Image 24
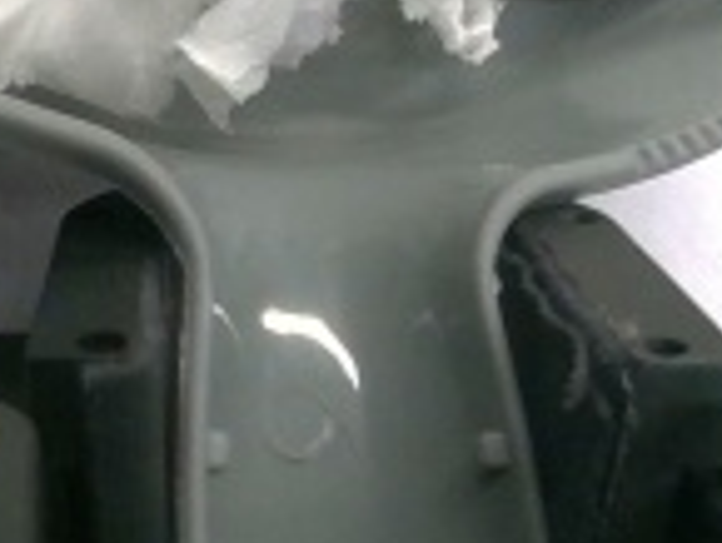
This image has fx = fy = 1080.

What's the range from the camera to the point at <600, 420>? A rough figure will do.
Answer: about 81 millimeters
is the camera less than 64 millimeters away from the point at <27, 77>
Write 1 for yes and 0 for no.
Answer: 0
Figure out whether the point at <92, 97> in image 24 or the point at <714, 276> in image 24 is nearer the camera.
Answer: the point at <92, 97> in image 24
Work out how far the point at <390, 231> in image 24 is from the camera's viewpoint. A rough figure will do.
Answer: about 98 millimeters
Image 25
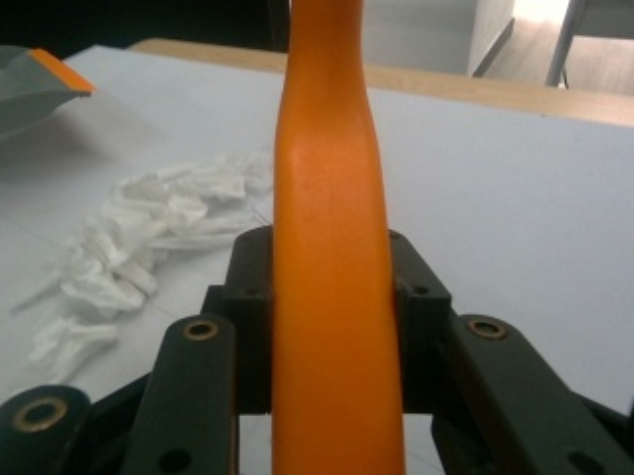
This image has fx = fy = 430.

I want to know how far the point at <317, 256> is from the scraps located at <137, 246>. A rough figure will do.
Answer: about 187 millimeters
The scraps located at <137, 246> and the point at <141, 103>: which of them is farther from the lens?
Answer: the point at <141, 103>
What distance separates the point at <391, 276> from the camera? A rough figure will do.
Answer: about 83 millimeters
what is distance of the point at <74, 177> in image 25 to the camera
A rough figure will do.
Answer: about 348 millimeters
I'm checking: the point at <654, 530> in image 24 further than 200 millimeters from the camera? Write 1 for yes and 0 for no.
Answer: 0
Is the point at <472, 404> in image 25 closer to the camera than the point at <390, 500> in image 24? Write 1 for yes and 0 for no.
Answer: 1
